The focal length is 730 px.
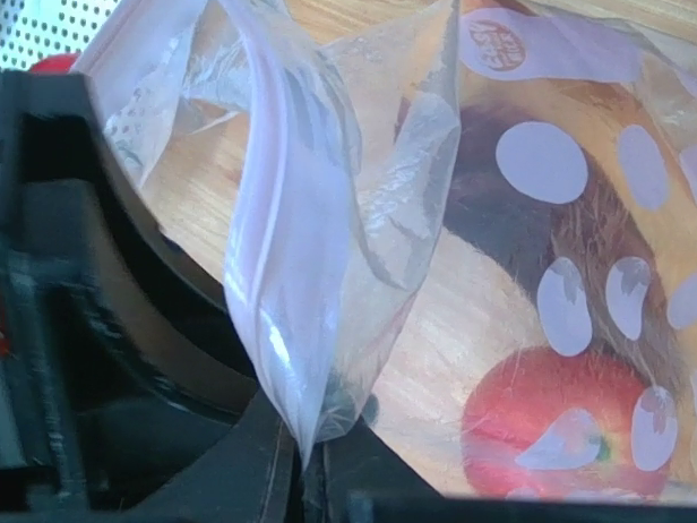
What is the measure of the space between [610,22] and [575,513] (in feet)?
1.185

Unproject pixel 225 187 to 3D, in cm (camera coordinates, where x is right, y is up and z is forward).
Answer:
(-8.2, 4.9, 48.2)

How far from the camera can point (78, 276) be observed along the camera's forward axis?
109 millimetres

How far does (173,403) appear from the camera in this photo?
0.445ft

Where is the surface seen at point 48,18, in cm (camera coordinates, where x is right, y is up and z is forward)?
(-22.7, 18.3, 54.3)

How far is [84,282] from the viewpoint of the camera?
11.0cm

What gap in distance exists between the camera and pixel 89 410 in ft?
0.433

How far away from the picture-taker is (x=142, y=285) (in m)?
0.151

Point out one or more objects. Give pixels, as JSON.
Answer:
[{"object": "red round fruit", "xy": [548, 410]}]

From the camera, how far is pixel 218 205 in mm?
484

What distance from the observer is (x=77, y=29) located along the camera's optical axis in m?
0.529

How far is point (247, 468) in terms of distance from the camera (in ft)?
0.294

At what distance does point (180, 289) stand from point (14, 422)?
49 millimetres
